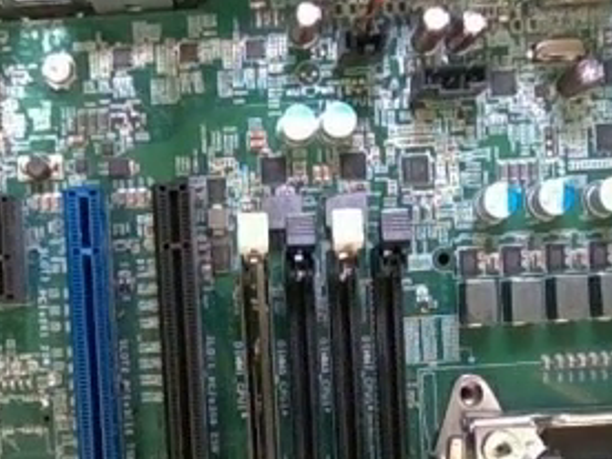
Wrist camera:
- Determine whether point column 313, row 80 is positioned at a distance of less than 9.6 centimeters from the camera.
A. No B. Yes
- A. No
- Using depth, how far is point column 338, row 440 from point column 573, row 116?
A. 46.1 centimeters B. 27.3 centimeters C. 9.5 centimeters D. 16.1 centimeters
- C. 9.5 centimeters
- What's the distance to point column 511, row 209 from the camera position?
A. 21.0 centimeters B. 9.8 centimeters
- A. 21.0 centimeters
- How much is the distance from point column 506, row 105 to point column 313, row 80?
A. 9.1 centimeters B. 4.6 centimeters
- B. 4.6 centimeters
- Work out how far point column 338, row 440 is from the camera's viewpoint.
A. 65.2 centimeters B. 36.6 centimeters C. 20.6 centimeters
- C. 20.6 centimeters
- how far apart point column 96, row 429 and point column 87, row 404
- 0.6 centimeters.
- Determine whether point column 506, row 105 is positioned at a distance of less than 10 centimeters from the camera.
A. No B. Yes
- A. No
